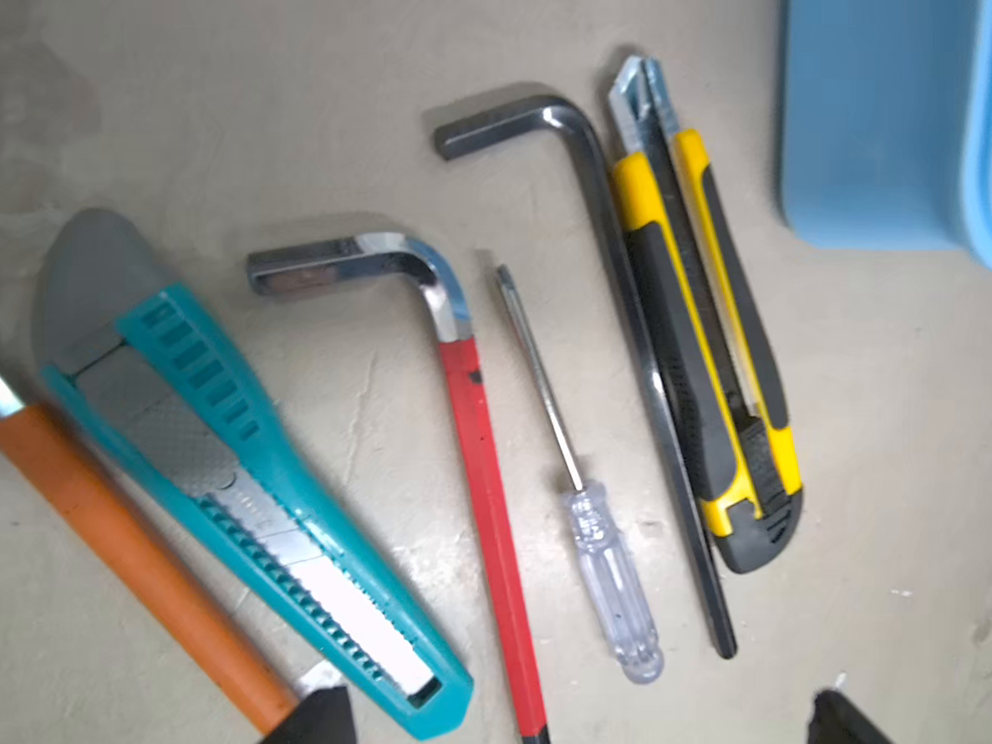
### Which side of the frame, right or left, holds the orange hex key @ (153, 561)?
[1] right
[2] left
[2] left

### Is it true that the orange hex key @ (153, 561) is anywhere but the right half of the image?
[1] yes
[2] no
[1] yes

